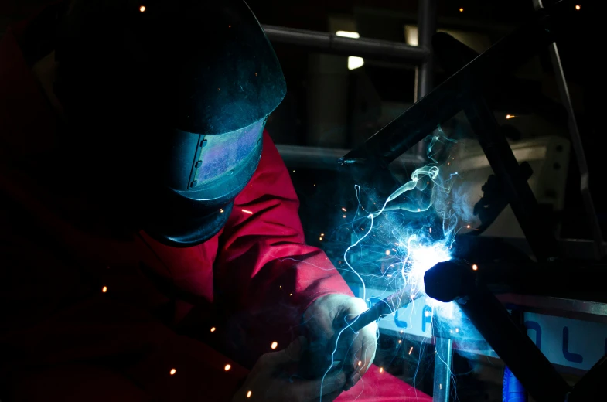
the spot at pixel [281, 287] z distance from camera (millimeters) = 1087
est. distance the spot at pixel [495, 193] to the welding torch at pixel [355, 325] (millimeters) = 363
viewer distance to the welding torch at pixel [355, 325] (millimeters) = 867
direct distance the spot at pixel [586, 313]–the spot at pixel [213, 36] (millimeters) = 556
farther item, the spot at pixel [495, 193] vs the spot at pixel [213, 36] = spot at pixel [495, 193]
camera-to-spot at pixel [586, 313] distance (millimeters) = 840
